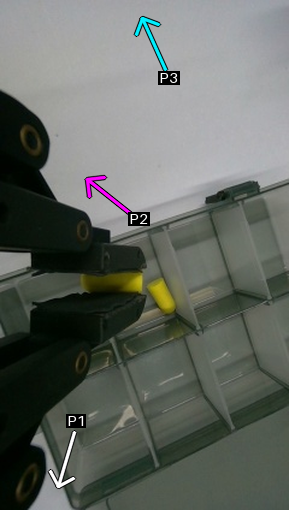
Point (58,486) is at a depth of 17.7 cm.
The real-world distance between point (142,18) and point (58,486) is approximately 33.4 cm.
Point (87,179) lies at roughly 18.1 cm from the camera.
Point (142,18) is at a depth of 18.8 cm.
